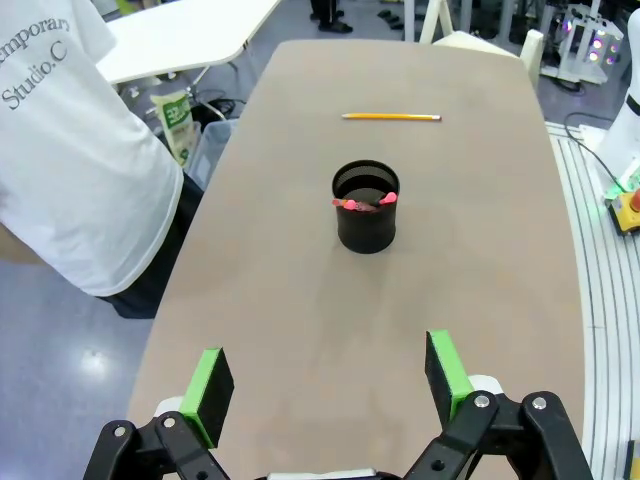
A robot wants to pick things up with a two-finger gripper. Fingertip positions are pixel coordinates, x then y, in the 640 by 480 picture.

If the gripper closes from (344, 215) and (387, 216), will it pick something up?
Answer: No

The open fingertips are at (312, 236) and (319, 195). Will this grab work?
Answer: No

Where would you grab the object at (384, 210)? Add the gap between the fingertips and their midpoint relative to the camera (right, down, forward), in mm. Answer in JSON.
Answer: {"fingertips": [[329, 215], [400, 210]], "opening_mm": 84, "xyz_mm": [51, -42, 426]}

